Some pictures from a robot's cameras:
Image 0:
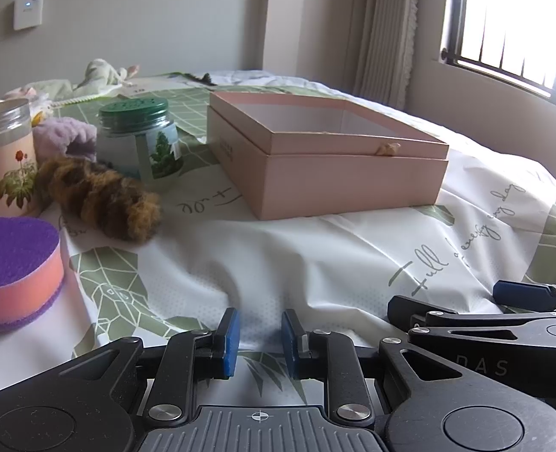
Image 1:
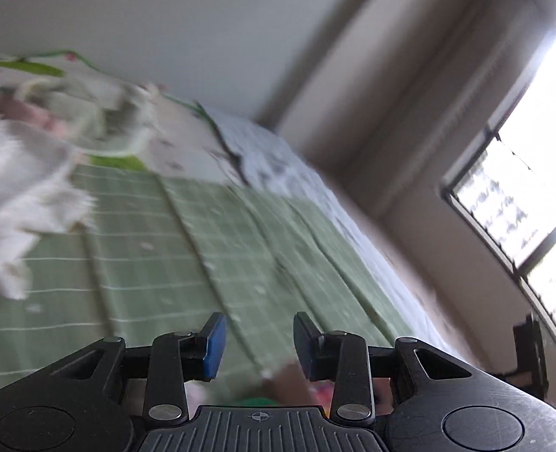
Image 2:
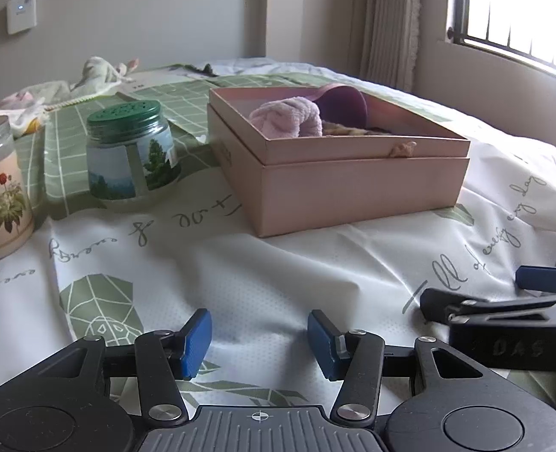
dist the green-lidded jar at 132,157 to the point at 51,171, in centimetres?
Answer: 16.0 cm
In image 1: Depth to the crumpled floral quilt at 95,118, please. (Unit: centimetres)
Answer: 58.0 cm
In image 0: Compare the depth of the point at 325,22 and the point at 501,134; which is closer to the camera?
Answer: The point at 501,134
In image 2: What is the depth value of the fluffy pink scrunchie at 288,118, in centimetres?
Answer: 24.6 cm
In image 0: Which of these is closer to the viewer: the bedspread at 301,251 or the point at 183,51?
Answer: The bedspread at 301,251
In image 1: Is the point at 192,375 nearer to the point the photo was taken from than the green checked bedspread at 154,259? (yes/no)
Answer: Yes
